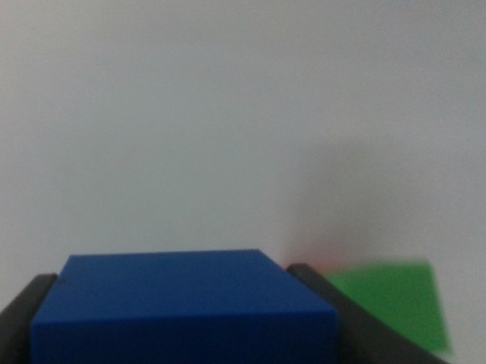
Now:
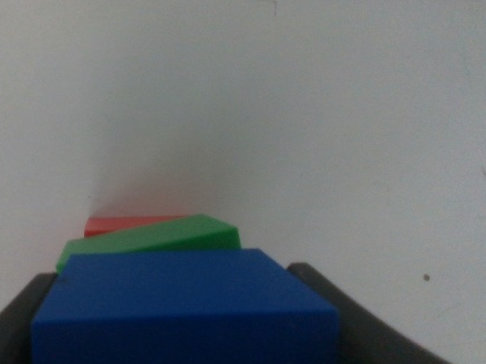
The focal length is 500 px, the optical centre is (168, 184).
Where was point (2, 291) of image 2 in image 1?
hidden
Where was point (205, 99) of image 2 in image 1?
[357, 196]
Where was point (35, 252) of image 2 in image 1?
hidden
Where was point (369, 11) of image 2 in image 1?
[452, 141]
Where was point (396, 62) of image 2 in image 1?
[473, 173]
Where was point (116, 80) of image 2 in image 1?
[302, 185]
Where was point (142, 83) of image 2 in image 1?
[317, 187]
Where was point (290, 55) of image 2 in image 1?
[407, 169]
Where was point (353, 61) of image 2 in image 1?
[446, 172]
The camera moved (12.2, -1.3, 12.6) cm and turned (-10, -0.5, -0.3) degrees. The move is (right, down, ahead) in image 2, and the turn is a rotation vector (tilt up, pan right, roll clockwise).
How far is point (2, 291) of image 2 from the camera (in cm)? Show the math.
In image 1: hidden, so can't triangulate
Depth by eye ≈ 22.0 cm
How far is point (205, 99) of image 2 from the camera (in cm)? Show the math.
In image 1: (357, 196)
Lens distortion: small
Without the rotation = (357, 196) rotated by (10, 0.5, 0.3) degrees = (364, 109)
Parallax in x = 364 − 205 = 159 px
Pixels from centre = 364 − 168 = 196 px
Depth = (focal length × move right − pixels from centre × move ahead) ÷ parallax = (500 × 12.2 − 196 × 12.6) ÷ 159 = (6100 − 2469.6) ÷ 159 = 3630.4 ÷ 159 = 22.8 cm
